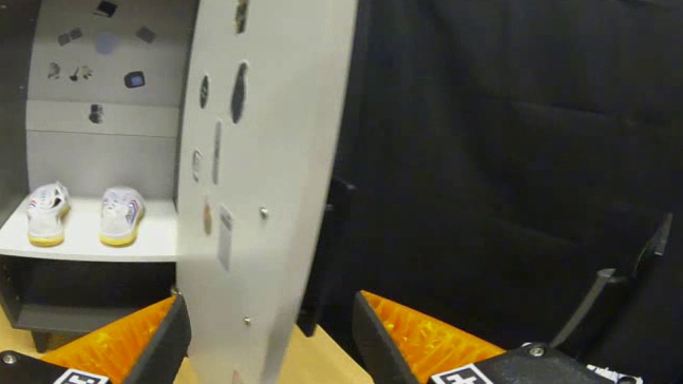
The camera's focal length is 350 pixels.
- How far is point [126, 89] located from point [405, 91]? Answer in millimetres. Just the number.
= 844
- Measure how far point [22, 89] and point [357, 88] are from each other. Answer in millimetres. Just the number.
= 1016
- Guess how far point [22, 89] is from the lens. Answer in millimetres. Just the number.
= 415
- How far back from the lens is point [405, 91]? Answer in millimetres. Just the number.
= 1088
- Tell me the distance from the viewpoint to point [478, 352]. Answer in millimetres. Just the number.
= 100
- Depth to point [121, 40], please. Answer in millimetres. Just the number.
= 526
